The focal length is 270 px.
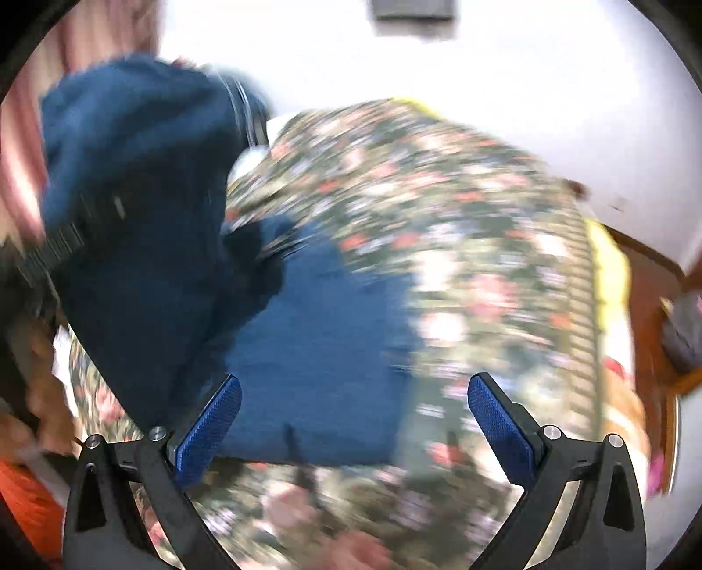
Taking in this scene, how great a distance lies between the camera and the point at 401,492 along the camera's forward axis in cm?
15.7

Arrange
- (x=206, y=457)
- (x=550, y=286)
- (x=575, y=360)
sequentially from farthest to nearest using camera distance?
(x=550, y=286) → (x=575, y=360) → (x=206, y=457)

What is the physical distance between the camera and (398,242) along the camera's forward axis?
304 millimetres

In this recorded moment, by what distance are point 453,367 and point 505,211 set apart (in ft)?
0.81

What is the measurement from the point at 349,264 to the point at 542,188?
1.234 feet

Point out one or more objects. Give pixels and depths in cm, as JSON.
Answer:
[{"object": "floral bedspread", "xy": [461, 228], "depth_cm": 29.6}, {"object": "garment", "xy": [316, 350], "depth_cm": 23.8}]

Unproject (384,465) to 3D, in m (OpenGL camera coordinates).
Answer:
(0.023, -0.128, -0.173)

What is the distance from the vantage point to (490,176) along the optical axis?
38.7 centimetres

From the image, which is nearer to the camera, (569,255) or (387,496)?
(387,496)

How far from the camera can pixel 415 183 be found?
372mm

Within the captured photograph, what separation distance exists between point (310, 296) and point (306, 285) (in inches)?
0.59

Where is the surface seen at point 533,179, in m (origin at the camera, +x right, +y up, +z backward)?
(0.327, 0.212, -0.378)

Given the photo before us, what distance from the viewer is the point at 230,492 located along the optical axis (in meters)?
0.17

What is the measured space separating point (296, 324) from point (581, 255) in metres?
0.38

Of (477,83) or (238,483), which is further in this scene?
(477,83)

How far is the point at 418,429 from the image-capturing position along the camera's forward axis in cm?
18.9

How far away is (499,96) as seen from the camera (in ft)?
2.83

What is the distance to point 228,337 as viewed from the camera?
0.25m
